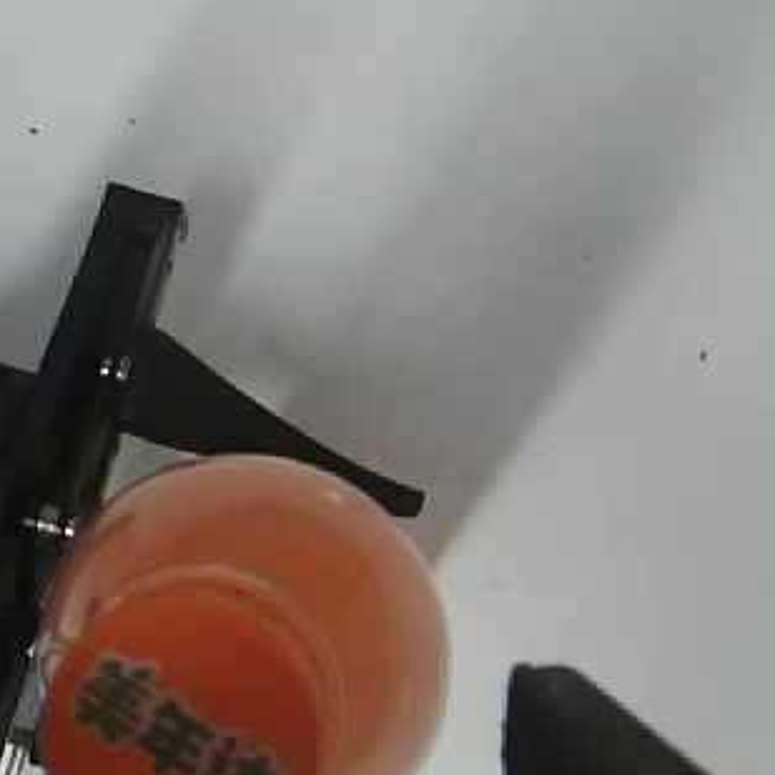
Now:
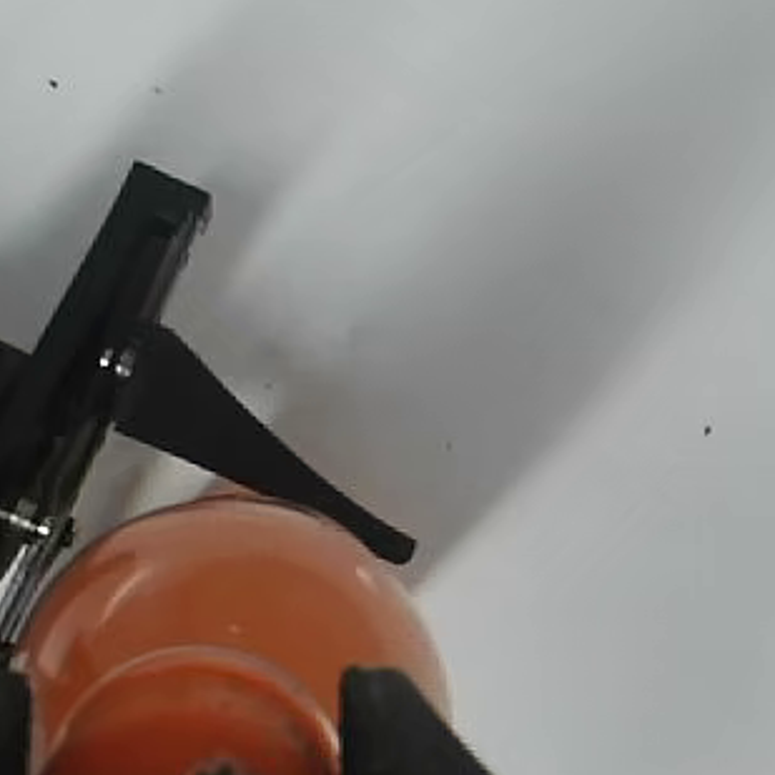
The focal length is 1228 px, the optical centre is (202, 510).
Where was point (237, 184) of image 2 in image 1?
[216, 196]
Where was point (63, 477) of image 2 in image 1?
[83, 482]
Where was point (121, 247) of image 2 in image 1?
[106, 263]
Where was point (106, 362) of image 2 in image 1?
[106, 370]
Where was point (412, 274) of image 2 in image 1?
[394, 251]
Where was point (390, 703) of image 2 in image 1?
on the gripper
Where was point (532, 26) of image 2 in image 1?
out of view
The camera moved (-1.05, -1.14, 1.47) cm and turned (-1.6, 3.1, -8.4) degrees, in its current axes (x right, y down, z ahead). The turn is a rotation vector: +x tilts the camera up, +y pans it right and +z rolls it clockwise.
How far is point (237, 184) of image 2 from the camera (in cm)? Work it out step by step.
Same point in image 1: (216, 196)
Lens distortion: small
With the camera's turn undone = (216, 196) rotated by (1.6, -3.1, 8.4) degrees = (198, 160)
Disparity in x = 198 − 237 = -39 px
Pixels from centre = 198 − 202 = -4 px
Depth = (focal length × move right − pixels from centre × move ahead) / disparity = (1228 × (-1.05) − (-4) × 1.47) / (-39) = (-1289.4 − (-5.88)) / (-39) = -1283.52 / (-39) = 32.9 cm
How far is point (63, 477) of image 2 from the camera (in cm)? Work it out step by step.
Same point in image 1: (83, 482)
Lens distortion: small
With the camera's turn undone = (83, 482) rotated by (1.6, -3.1, 8.4) degrees = (24, 425)
Disparity in y = 425 − 477 = -52 px
Pixels from centre = 425 − 510 = -85 px
Depth = (focal length × move down − pixels from centre × move ahead) / disparity = (1228 × (-1.14) − (-85) × 1.47) / (-52) = (-1399.92 − (-124.95)) / (-52) = -1274.97 / (-52) = 24.5 cm
